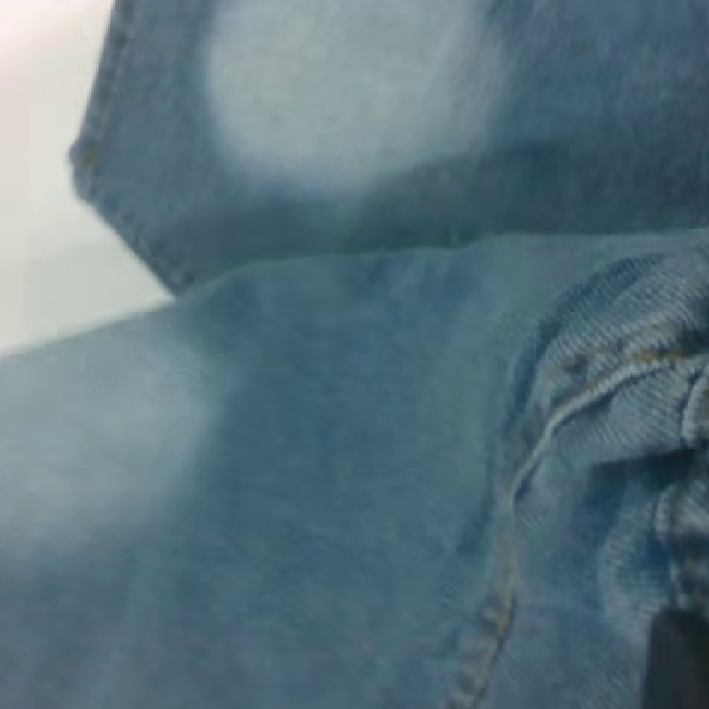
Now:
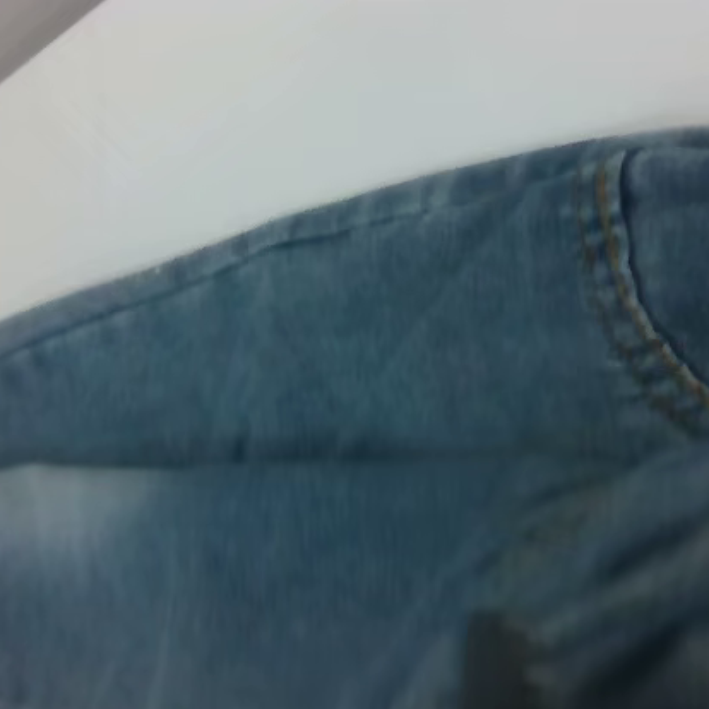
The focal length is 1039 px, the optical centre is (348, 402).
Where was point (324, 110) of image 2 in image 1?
out of view
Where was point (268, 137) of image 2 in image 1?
out of view
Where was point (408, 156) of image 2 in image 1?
out of view
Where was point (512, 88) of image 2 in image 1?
out of view
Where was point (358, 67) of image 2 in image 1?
out of view
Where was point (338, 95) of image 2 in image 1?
out of view
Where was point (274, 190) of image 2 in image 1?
out of view
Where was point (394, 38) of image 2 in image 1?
out of view
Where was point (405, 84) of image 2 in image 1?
out of view
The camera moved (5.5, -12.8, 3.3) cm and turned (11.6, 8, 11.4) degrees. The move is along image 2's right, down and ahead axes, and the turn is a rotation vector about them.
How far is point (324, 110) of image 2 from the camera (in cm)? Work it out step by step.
Same point in image 1: out of view, so can't triangulate
Depth by eye ≈ 33.8 cm
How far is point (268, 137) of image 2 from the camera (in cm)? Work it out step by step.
Same point in image 1: out of view, so can't triangulate
Depth by eye ≈ 35.3 cm
